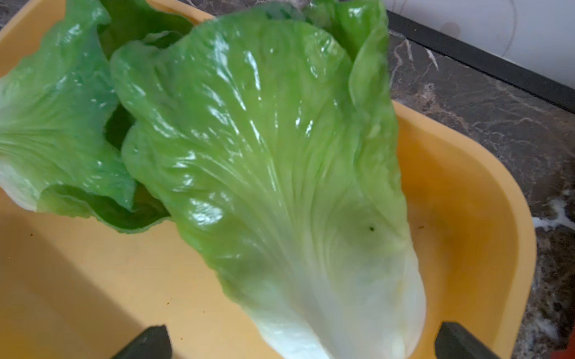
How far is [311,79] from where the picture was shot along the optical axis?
0.331 feet

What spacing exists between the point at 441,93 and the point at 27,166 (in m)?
0.285

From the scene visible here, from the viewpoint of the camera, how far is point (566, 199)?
0.190m

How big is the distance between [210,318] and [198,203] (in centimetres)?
12.4

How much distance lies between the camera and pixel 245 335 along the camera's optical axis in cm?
19.1

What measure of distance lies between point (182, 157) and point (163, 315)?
15.0cm

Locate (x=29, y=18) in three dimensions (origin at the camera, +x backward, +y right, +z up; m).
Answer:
(-0.211, -0.186, 0.109)

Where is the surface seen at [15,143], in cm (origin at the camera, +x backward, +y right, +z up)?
(-15.0, -13.8, 1.7)

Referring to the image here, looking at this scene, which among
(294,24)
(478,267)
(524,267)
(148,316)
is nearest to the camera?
(294,24)

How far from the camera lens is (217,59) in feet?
0.314

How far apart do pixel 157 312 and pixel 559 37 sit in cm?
37.0

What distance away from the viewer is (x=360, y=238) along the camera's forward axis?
11.0 cm

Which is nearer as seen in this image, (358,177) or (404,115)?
(358,177)

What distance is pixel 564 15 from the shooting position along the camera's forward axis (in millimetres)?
203

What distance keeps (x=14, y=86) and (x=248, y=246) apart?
162mm

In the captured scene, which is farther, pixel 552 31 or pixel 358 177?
pixel 552 31

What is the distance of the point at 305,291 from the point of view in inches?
4.37

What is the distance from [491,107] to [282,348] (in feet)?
0.748

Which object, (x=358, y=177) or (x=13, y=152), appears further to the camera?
(x=13, y=152)

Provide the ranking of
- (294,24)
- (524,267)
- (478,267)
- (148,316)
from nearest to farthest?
(294,24)
(524,267)
(478,267)
(148,316)

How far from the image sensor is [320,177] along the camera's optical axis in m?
0.105

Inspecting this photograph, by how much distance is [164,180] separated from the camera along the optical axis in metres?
0.107

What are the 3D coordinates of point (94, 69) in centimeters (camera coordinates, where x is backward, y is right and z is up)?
(-12.5, -8.3, 4.4)
